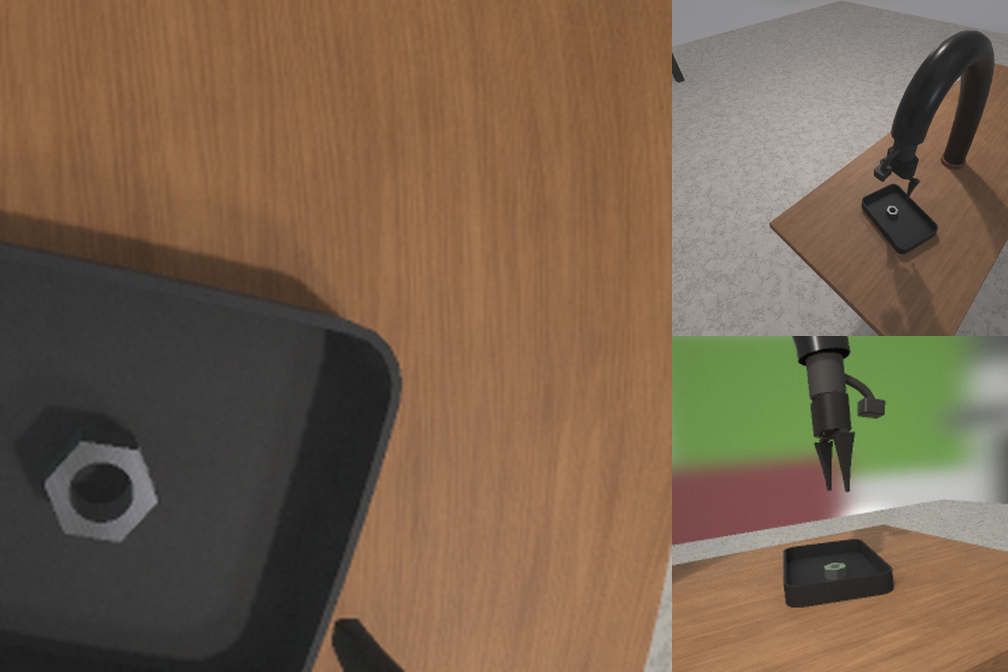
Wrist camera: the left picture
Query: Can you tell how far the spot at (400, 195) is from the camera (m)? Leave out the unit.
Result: 0.262
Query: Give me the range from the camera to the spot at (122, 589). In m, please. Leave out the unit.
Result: 0.247
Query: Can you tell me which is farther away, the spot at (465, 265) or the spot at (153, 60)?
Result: spot at (465, 265)
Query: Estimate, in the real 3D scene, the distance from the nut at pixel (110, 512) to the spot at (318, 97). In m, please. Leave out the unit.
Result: 0.157
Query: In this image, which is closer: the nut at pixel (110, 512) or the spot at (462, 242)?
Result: nut at pixel (110, 512)
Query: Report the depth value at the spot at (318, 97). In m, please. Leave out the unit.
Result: 0.247
